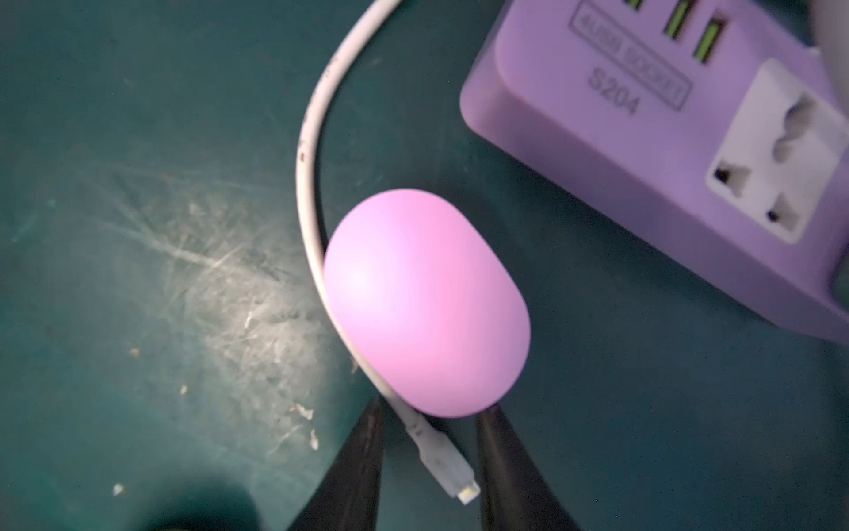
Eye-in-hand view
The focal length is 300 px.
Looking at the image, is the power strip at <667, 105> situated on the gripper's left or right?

Right

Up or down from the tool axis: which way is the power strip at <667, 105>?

Up

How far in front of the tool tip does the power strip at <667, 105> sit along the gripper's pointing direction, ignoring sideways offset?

2.0 cm

